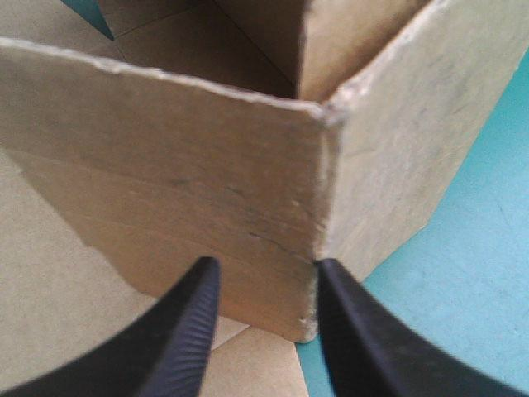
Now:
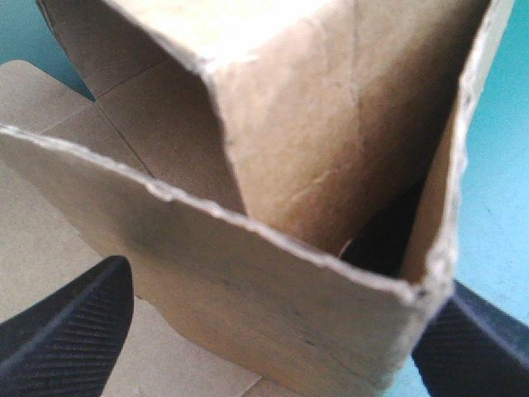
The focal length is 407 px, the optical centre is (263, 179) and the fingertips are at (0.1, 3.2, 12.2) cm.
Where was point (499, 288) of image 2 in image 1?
[502, 284]
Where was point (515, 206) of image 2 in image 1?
[526, 208]
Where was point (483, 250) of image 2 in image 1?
[491, 246]
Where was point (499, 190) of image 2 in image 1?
[513, 191]
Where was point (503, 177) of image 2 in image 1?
[518, 178]
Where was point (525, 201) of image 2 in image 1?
out of view
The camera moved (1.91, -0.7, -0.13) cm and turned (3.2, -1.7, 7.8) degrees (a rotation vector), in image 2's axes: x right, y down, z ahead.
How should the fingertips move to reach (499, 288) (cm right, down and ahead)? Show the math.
In image 1: (502, 284)
Lens distortion: small
With the camera's turn undone = (502, 284) rotated by (-3.2, 1.7, -7.8) degrees = (536, 275)
Parallax in x = 536 - 499 = 37 px
Pixels from centre = 536 - 263 = 273 px
Depth = (focal length * move right - pixels from centre * move ahead) / parallax = (407 * 1.91 - 273 * (-0.13)) / 37 = (777.37 - (-35.49)) / 37 = 812.86 / 37 = 22.0 cm
Right of the camera: about 12.6 cm
Down from the camera: about 5.8 cm
Offset = (right, down, depth) - fingertips = (12.6, 5.8, 22.0) - (0.1, 3.2, 12.2) = (12.5, 2.6, 9.8) cm
Between the fingers? no
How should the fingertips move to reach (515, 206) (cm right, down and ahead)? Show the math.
In image 1: (526, 208)
Lens distortion: small
With the camera's turn undone = (526, 208) rotated by (-3.2, 1.7, -7.8) degrees = (547, 194)
Parallax in x = 547 - 515 = 32 px
Pixels from centre = 547 - 263 = 284 px
Depth = (focal length * move right - pixels from centre * move ahead) / parallax = (407 * 1.91 - 284 * (-0.13)) / 32 = (777.37 - (-36.92)) / 32 = 814.29 / 32 = 25.4 cm
Right of the camera: about 15.5 cm
Down from the camera: about 1.7 cm
Offset = (right, down, depth) - fingertips = (15.5, 1.7, 25.4) - (0.1, 3.2, 12.2) = (15.4, -1.5, 13.2) cm
Between the fingers? no
